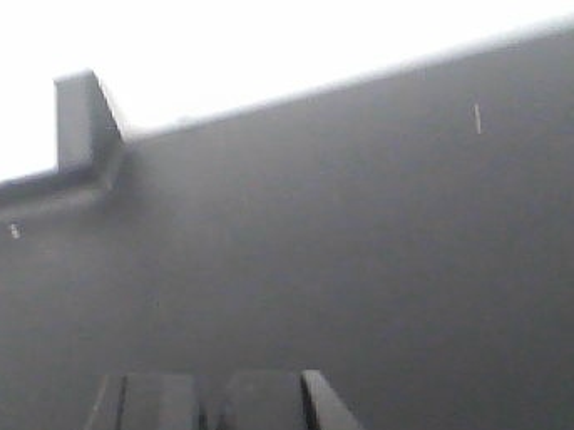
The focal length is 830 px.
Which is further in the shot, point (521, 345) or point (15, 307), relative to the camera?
point (15, 307)

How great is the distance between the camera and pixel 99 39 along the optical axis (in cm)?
65.0

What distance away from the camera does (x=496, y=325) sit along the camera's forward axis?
383 mm

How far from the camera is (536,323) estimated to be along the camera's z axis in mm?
378

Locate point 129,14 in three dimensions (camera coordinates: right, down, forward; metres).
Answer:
(-0.124, -0.158, 0.640)

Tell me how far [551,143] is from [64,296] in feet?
1.007

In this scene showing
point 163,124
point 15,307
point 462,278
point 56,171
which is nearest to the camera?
point 462,278

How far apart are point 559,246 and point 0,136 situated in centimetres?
43.0

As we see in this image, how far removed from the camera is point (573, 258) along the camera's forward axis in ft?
1.350

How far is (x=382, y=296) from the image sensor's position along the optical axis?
0.421 m

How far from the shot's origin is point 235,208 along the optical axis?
1.769 ft

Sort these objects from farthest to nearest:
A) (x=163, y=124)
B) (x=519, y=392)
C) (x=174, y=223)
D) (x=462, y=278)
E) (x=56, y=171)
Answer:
(x=163, y=124)
(x=56, y=171)
(x=174, y=223)
(x=462, y=278)
(x=519, y=392)

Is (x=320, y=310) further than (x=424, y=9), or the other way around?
(x=424, y=9)

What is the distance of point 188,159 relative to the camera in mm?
624

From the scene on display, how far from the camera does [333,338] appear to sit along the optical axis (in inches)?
15.83

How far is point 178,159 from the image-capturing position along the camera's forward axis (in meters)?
0.629

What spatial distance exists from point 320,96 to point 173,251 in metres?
0.211

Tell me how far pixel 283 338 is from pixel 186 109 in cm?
31.9

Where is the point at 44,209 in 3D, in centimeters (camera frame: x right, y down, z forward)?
(-18.5, -0.4, 61.4)

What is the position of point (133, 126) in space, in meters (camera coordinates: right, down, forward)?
(-0.130, -0.075, 0.690)

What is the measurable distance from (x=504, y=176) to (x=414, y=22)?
0.203 meters

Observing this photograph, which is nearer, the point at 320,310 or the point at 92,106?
the point at 320,310

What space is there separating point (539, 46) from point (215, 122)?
251mm
